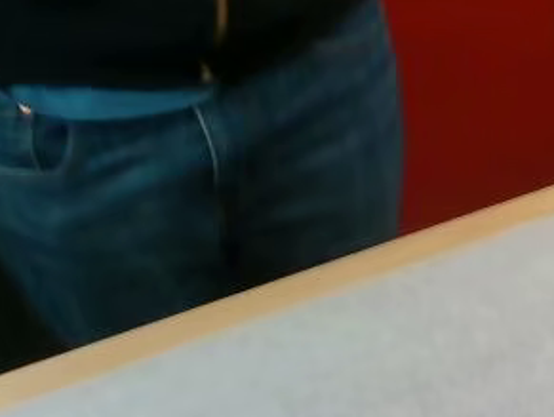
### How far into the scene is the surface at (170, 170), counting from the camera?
About 33.0 in

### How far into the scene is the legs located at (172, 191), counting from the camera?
About 33.3 in

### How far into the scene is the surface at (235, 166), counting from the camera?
About 33.4 in

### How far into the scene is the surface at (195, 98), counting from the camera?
About 32.0 in

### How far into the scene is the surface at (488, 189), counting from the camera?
About 45.7 in

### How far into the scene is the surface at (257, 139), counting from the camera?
About 33.2 in

